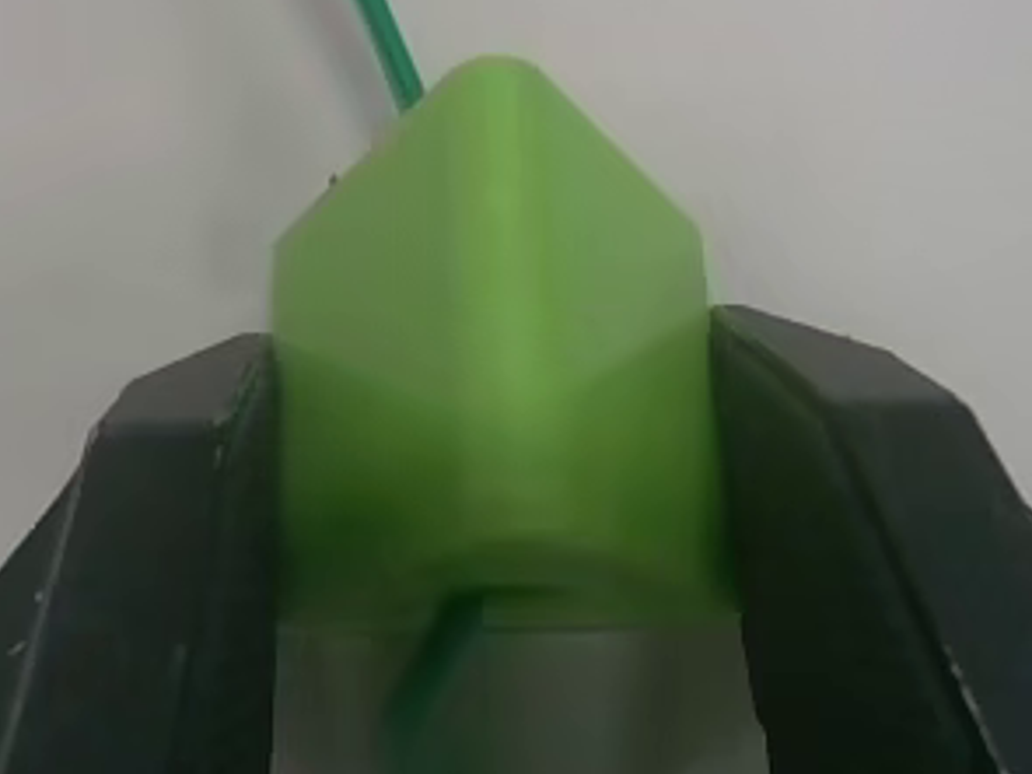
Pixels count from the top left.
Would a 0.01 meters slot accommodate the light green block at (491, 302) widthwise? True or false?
false
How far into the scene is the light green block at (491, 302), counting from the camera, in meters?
Maybe 0.081 meters.
